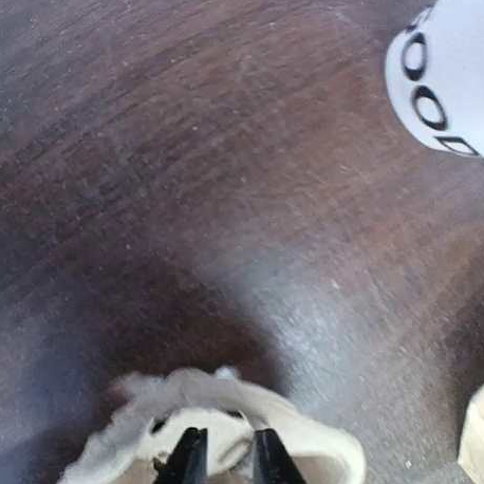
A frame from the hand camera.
| range to the black-lidded white paper coffee cup at pixel column 469, row 70 from gripper tips | 13.3 cm |
